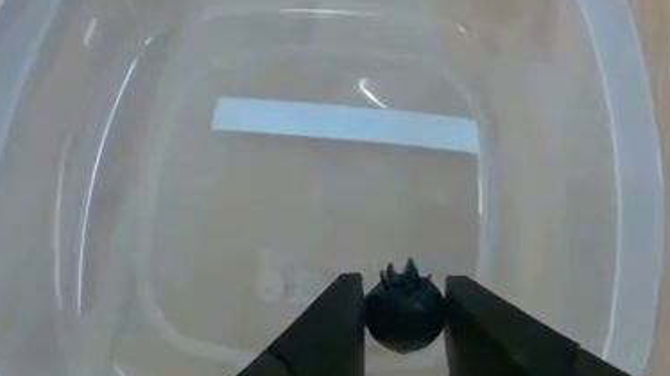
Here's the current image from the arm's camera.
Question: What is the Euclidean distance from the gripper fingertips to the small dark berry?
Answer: 0.6 centimetres

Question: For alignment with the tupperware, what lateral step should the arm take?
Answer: Left 12.5 centimetres

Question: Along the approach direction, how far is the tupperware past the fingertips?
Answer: 9.9 centimetres

